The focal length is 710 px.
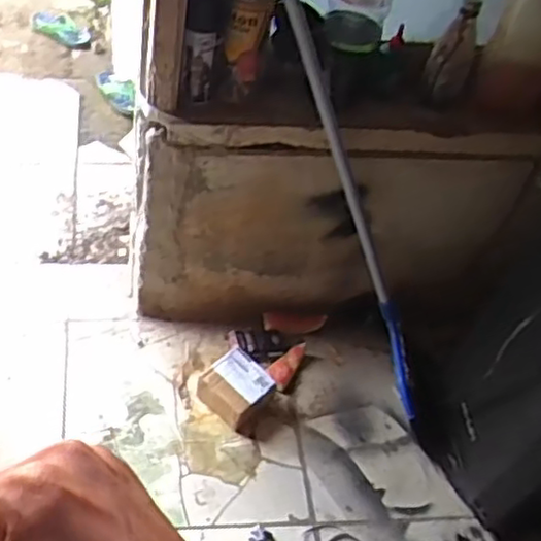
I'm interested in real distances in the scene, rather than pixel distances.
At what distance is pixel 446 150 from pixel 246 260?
368 mm

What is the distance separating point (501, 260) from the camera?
1164 millimetres

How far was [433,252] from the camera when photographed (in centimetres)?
123.6

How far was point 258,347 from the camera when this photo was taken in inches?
49.95

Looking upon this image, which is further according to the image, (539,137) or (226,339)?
(226,339)

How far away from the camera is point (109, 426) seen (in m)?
1.14

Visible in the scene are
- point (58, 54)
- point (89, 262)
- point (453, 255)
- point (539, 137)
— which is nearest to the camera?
point (539, 137)

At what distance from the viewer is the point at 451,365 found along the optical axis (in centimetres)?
124.4

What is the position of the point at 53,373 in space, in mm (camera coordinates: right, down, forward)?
(-383, 182, 1206)

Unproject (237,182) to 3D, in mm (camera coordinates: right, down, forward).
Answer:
(-53, -137, 1109)

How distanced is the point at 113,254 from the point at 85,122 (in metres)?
0.43

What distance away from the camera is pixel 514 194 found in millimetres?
1157

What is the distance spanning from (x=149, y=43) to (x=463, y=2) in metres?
0.44

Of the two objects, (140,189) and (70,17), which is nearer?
(140,189)

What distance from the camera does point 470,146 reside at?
1138 mm

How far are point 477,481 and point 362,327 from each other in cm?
34.0

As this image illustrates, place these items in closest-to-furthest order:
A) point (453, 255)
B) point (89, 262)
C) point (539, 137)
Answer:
point (539, 137), point (453, 255), point (89, 262)

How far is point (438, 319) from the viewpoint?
1.27 m

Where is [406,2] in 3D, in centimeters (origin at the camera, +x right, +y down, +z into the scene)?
(19.6, -39.3, 107.7)

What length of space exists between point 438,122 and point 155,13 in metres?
0.47

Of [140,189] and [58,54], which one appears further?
[58,54]

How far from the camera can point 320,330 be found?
1355 mm

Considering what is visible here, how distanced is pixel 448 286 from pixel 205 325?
442 mm
